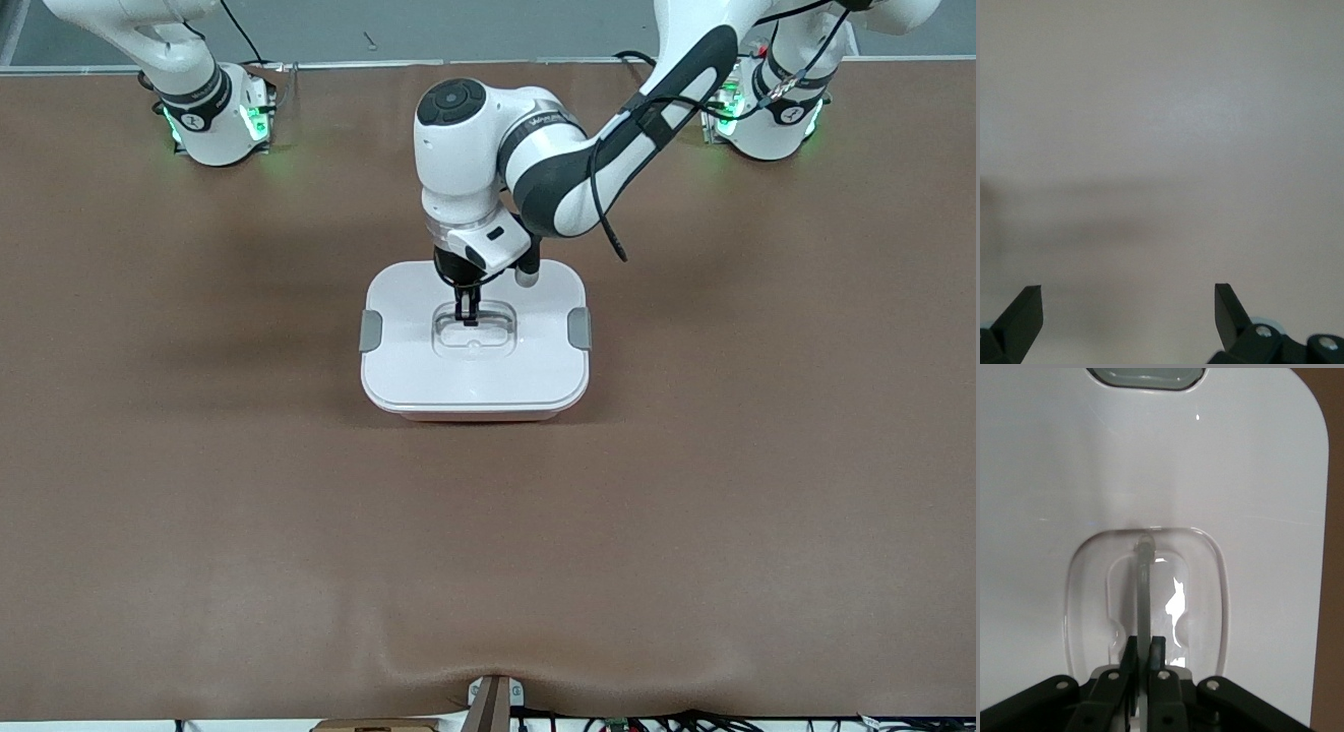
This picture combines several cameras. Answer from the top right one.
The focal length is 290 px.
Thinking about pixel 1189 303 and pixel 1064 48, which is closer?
pixel 1064 48

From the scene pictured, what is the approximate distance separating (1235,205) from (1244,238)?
71mm

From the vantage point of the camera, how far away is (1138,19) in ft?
1.790

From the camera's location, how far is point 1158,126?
573mm

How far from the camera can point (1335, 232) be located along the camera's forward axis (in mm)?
604

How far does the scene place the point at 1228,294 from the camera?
13.9cm

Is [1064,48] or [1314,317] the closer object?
[1064,48]

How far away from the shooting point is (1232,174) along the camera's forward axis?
587 mm

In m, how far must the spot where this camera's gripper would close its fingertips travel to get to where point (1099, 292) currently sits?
0.502

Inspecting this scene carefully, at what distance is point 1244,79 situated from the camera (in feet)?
1.846

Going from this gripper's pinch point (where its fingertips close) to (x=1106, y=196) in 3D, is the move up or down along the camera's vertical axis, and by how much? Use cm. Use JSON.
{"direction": "up", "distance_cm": 3.1}

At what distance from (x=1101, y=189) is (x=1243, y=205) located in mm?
286

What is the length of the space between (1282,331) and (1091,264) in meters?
0.433

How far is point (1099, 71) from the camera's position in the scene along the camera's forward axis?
21.95 inches

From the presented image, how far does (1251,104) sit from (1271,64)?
3.22 inches

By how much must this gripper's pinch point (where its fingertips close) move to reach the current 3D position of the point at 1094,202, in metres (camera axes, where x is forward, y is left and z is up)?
(0.429, 0.118, 0.018)

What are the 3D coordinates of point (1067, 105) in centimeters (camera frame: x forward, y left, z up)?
(56.5, 18.5, 14.9)

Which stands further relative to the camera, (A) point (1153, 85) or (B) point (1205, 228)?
(B) point (1205, 228)

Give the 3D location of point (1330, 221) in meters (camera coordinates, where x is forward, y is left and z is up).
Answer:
(0.601, -0.338, -0.080)

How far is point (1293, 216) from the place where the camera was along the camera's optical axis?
1.966 ft

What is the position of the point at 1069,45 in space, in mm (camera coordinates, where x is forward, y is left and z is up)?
(550, 176, 262)

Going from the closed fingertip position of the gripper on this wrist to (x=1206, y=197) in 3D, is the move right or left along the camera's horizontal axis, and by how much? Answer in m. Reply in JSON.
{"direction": "right", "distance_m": 0.107}

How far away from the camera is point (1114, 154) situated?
22.81 inches

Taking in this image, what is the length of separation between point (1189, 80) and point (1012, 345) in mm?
529

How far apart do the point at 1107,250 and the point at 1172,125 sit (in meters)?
0.288
